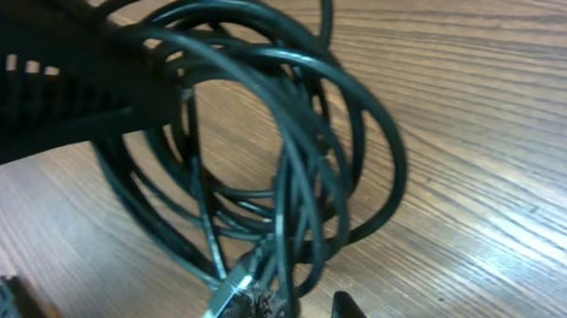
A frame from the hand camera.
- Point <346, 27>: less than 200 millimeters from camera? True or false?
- False.
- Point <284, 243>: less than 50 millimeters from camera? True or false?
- False.
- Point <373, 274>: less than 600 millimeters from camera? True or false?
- True.
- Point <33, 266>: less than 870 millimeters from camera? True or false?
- True.
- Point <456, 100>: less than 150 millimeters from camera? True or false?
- False.
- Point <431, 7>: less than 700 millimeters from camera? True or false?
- True.
